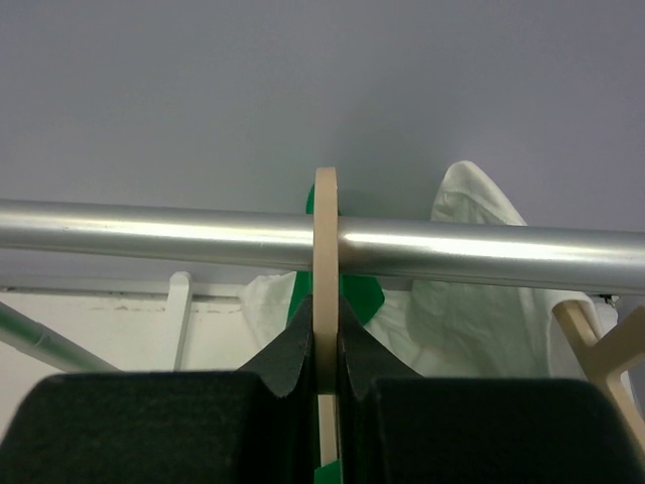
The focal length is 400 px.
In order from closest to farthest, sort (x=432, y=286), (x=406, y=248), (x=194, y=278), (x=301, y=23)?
(x=406, y=248), (x=301, y=23), (x=432, y=286), (x=194, y=278)

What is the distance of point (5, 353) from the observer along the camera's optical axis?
57.4 cm

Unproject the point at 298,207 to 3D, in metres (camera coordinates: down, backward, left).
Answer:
(-0.047, -0.460, 0.037)

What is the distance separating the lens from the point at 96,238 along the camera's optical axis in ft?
0.47

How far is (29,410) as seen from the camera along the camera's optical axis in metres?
0.03

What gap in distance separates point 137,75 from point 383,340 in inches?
16.10

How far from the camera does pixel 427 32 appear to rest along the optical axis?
0.28 m

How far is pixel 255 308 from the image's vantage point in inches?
21.26

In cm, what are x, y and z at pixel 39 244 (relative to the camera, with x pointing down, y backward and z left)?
(-0.1, -14.6, 10.9)

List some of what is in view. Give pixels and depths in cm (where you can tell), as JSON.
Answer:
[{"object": "hanger", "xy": [325, 217]}, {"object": "rail", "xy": [151, 227], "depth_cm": 14.0}]

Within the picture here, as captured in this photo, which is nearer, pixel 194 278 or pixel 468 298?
pixel 468 298

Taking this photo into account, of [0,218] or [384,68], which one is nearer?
[0,218]

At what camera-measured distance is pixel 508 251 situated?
124mm

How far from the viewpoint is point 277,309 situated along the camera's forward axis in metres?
0.54

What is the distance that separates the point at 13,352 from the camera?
0.57m

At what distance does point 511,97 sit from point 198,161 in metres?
0.30

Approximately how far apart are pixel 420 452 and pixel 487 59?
0.32m

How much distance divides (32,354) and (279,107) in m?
0.28
